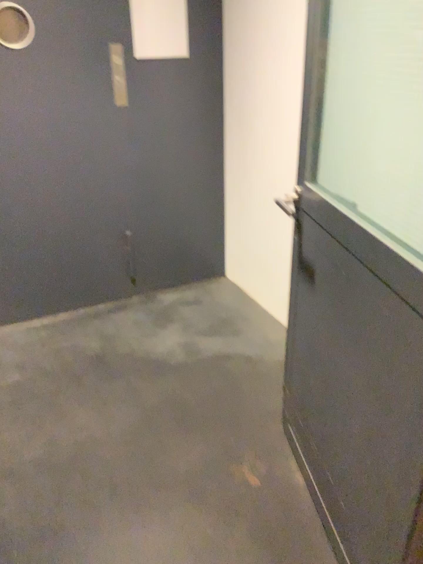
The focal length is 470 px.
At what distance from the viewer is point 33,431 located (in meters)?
1.98

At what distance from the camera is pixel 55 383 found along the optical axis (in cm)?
227

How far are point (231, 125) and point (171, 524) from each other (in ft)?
6.89

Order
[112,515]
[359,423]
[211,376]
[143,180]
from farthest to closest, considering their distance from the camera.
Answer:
[143,180] → [211,376] → [112,515] → [359,423]

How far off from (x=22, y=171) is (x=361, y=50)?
1.96m

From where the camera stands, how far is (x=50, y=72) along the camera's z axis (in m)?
2.36

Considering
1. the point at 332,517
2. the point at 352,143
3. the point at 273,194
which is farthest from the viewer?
the point at 273,194

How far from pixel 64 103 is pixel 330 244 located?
5.82ft

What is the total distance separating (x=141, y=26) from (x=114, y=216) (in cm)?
102

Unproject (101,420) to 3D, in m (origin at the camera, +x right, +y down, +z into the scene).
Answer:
(-0.47, 0.62, 2.03)

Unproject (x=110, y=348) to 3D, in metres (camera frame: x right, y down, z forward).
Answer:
(-0.54, 0.39, 2.54)

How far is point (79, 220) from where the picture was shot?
2713 millimetres

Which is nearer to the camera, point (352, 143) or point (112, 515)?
point (352, 143)

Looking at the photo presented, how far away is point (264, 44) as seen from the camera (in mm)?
2330

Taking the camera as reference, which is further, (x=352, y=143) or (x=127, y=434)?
(x=127, y=434)

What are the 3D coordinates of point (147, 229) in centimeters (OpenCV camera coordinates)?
(-39, -29, 292)

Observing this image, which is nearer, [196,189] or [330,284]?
[330,284]

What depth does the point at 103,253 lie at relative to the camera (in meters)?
2.86

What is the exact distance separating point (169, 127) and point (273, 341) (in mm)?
1348

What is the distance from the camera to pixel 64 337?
265 centimetres

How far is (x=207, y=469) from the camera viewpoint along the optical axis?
1774 mm

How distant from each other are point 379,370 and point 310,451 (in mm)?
666

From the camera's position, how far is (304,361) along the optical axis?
1606 millimetres
